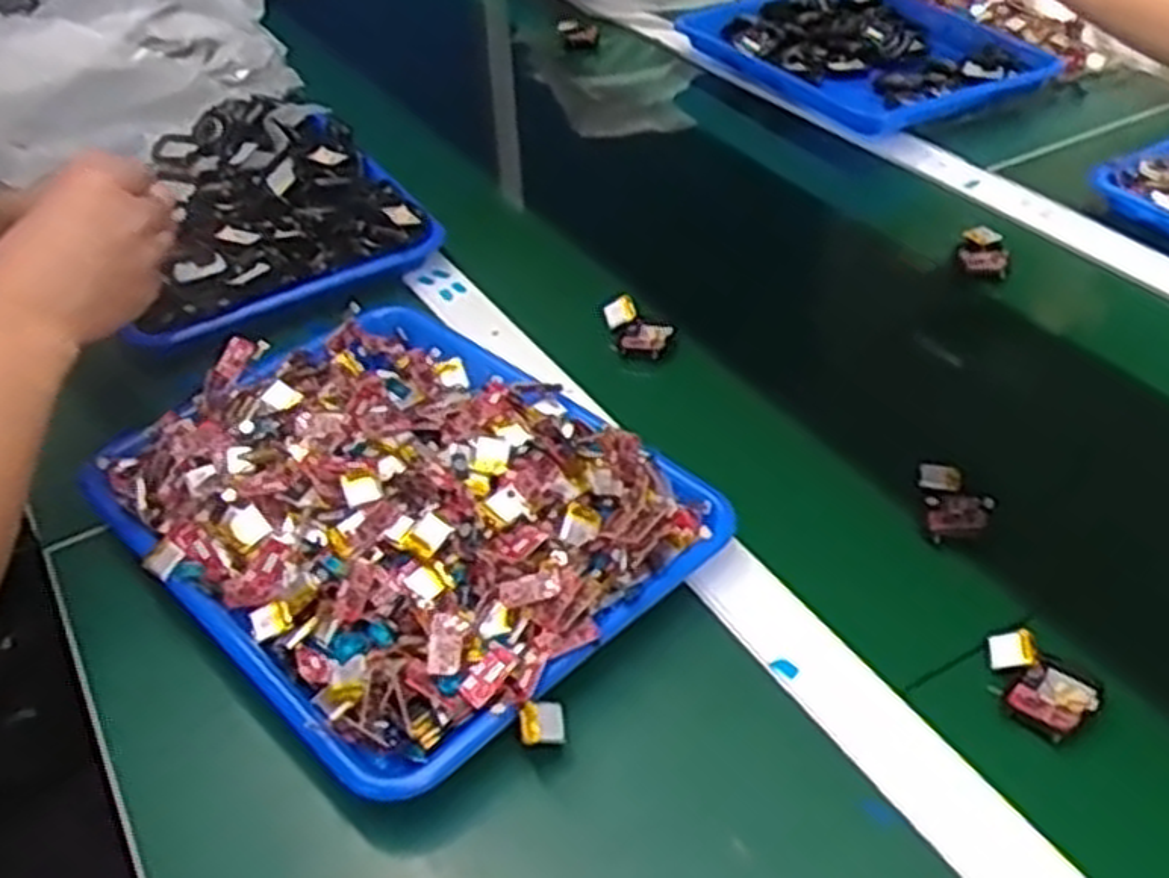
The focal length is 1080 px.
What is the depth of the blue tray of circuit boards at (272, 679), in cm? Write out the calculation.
Endpoints: (316, 760), (674, 462)
Physical span ~ 26.6 cm
Apparent span = sqrt((674 - 316)**2 + (760 - 462)**2) = 466 px
Distance = focal length * physical span / apparent span = 1080 * 26.6 / 466 = 61.6 cm
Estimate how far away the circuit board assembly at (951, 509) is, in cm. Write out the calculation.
Endpoints: (938, 463), (938, 545)
Physical span ~ 4.6 cm
Apparent span = 545 - 463 = 82 px
Distance = focal length * physical span / apparent span = 1080 * 4.6 / 82 = 60.6 cm
